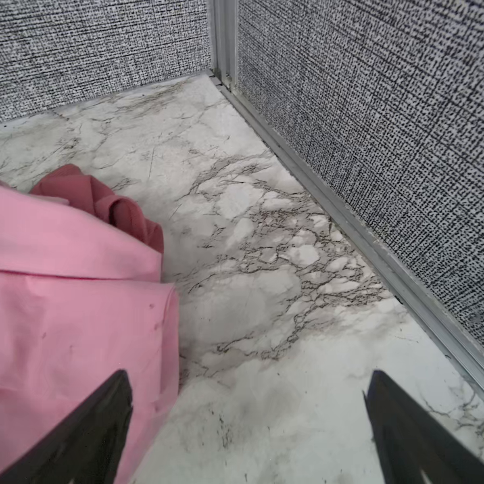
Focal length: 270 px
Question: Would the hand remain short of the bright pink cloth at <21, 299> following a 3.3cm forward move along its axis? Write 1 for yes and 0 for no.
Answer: 1

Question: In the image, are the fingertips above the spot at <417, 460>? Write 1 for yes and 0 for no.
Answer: 1

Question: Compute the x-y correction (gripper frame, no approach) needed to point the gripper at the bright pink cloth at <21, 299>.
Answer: left by 14.1cm and down by 2.4cm

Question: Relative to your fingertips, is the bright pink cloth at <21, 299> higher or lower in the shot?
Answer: higher

